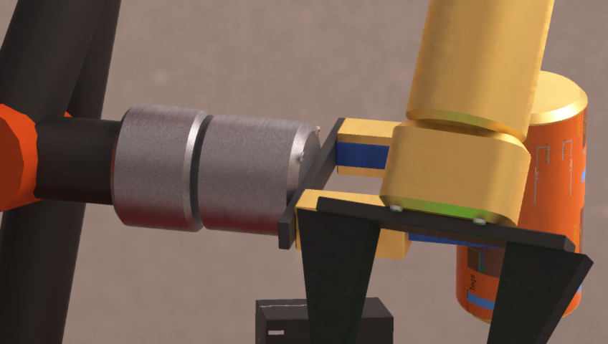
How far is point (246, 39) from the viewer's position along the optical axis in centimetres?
490.8

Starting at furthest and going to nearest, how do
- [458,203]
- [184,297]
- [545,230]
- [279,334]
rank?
[184,297] → [279,334] → [545,230] → [458,203]

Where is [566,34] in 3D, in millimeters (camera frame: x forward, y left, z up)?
(5012, -581, 304)

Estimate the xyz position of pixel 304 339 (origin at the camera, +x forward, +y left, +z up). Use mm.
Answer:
(1646, 0, -122)

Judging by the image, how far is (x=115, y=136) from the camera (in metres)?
1.200

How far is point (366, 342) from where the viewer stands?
5.421ft

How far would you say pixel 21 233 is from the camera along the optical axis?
4.184 ft

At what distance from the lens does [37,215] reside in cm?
127.1

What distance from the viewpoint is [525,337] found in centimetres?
86.0

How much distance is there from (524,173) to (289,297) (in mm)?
4137

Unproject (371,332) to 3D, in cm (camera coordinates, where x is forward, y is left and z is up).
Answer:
(165.1, -4.9, -11.7)

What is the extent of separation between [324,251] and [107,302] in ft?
13.414

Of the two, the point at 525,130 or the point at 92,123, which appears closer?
the point at 525,130

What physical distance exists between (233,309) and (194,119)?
150.16 inches

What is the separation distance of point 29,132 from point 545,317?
434 mm

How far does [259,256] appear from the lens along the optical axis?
4986 millimetres

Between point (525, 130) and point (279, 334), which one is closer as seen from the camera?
point (525, 130)

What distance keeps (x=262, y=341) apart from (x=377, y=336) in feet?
0.277

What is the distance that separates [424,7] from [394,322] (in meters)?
0.708

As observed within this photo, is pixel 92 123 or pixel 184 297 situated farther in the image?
pixel 184 297

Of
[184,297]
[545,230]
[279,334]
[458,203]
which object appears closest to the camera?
[458,203]

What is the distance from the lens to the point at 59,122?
4.012 feet

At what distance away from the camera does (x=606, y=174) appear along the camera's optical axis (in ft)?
16.653
